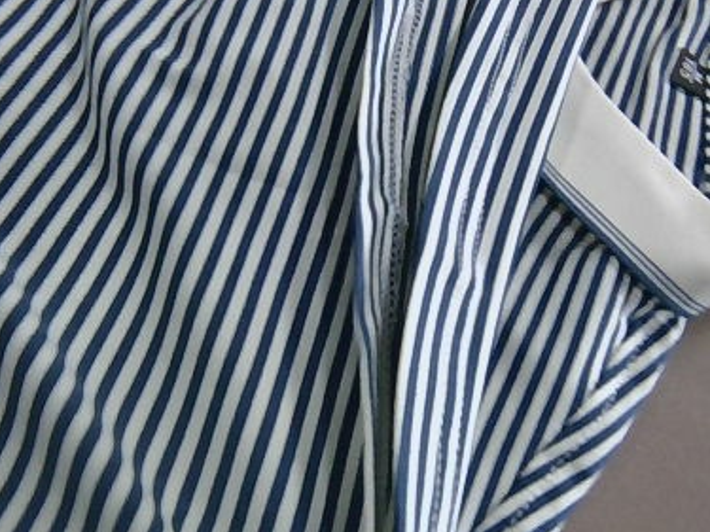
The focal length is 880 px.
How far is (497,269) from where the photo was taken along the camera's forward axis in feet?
0.77

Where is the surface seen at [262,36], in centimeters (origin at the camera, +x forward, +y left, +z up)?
(25.5, 2.7, 6.7)

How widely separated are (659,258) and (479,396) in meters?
0.08

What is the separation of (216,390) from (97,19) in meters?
0.11

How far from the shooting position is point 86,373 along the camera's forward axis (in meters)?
0.20

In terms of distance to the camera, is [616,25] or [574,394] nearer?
[574,394]

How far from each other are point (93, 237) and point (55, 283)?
16 millimetres

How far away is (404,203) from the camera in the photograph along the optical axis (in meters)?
0.24

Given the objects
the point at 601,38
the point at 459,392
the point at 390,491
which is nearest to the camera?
the point at 390,491

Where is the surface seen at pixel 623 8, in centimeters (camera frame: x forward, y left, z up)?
(31.3, -9.5, 9.1)

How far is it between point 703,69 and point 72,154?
0.21m

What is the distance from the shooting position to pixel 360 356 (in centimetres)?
21.5

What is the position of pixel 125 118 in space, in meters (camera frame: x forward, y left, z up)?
(0.234, 0.062, 0.040)

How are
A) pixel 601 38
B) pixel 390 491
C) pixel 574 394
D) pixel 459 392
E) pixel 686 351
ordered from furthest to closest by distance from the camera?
1. pixel 601 38
2. pixel 686 351
3. pixel 574 394
4. pixel 459 392
5. pixel 390 491

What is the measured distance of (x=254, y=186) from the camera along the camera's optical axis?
23.4 cm

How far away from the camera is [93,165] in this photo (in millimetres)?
230

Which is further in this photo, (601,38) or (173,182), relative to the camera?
(601,38)

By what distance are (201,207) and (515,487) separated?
10.9cm

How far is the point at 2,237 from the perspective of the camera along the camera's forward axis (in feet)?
0.70

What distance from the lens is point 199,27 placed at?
25.2 centimetres

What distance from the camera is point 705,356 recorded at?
0.26m

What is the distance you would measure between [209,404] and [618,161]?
0.15 metres

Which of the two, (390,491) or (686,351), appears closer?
(390,491)
